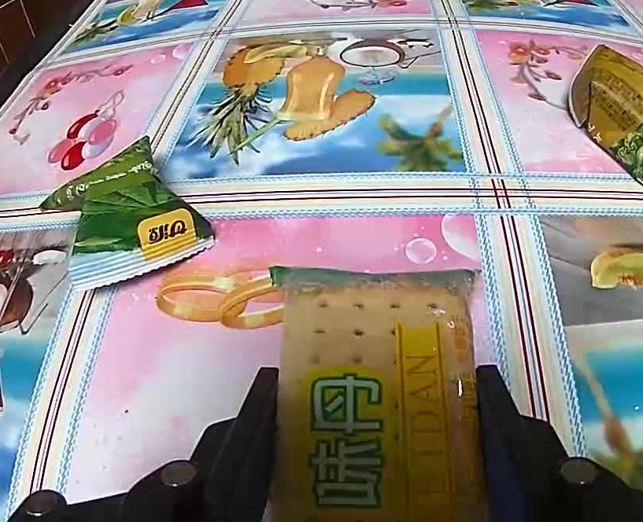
**Question:** So how far away from us is the table at <303, 0> in this picture, in mm? No need to be exact.
**Answer:** 298 mm

**Question:** What's the depth to the flat yellow cracker packet at <382, 456>, in mm? No need to be exact.
**Answer:** 98 mm

**Question:** Looking at this photo, is pixel <231, 71> farther from the camera than pixel <349, 196>? (yes/no)
**Answer:** yes

**Question:** Measure pixel <317, 281> to the flat yellow cracker packet at <382, 456>, straight line. Answer in mm. No need to be exact.
**Answer:** 51 mm

**Question:** the depth at pixel <100, 20>, in mm? No need to be exact.
**Answer:** 329 mm

**Question:** What's the depth to pixel <317, 281>, in mm? No need to be exact.
**Answer:** 131 mm

**Question:** What is the distance between the camera and pixel <515, 299>, in mm? No need to be exact.
**Answer:** 139 mm

